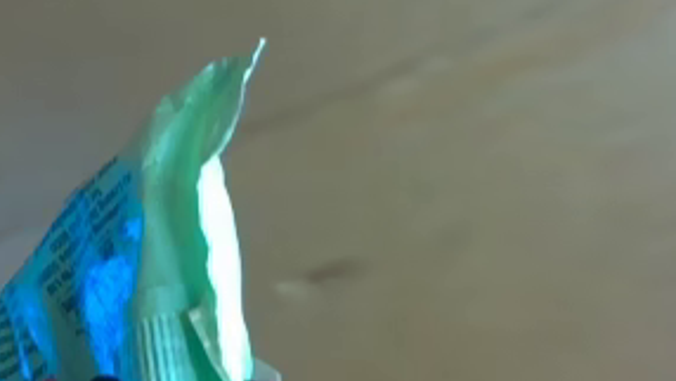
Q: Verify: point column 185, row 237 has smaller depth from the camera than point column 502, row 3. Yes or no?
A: yes
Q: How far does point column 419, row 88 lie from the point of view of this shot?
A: about 0.202 m
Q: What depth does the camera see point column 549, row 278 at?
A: about 0.218 m
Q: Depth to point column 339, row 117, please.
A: about 0.201 m
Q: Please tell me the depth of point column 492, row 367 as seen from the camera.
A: about 0.222 m
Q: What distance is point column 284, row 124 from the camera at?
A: about 0.199 m
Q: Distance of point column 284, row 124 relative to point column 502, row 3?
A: about 0.062 m
